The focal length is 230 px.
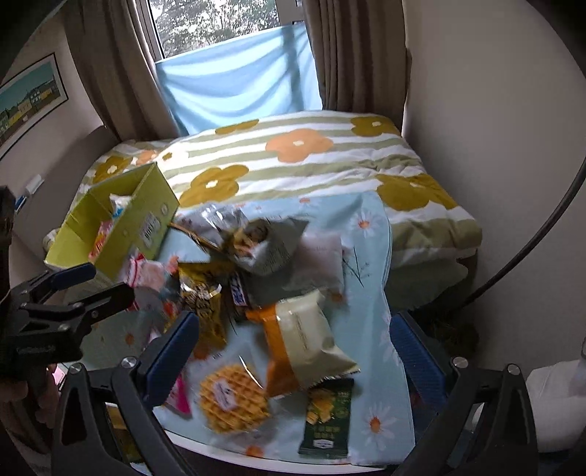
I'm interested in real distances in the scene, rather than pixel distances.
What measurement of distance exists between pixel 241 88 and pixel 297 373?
5.246 feet

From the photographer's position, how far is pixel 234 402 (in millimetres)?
198

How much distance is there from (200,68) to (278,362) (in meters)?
1.68

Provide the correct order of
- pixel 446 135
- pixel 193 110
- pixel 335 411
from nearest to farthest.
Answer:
pixel 335 411 < pixel 446 135 < pixel 193 110

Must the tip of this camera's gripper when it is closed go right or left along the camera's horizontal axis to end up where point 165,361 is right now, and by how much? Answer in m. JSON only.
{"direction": "left", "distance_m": 0.052}

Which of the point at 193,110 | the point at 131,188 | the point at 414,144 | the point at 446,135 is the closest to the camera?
the point at 131,188

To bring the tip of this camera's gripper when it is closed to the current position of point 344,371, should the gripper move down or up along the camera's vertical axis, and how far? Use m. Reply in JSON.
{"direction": "down", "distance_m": 0.094}

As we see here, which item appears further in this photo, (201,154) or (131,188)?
(201,154)

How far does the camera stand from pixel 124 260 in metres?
0.29

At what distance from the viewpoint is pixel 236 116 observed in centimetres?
135.3

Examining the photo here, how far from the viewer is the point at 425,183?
24.05 inches

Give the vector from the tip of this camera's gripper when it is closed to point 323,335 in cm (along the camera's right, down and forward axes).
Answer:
(3.0, 5.1, 9.1)

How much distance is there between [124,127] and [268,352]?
6.118ft

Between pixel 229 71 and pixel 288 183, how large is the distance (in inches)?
42.07

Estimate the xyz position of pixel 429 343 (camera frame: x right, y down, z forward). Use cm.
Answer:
(5.6, 3.8, 7.5)

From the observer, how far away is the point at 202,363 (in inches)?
10.16

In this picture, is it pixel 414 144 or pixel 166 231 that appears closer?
pixel 166 231

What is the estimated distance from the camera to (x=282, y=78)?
1139 mm

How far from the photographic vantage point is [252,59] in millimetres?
1023

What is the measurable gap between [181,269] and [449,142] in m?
0.98

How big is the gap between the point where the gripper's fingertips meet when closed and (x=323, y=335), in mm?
109

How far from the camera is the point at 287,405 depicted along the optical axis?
21.3 cm

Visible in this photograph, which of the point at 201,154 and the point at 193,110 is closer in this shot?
the point at 201,154

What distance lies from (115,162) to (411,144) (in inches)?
72.47

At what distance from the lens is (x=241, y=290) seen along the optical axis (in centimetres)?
29.9

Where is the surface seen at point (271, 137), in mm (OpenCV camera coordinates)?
(-107, -535, 964)

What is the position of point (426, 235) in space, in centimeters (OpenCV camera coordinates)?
(32.5, -4.0, 48.6)
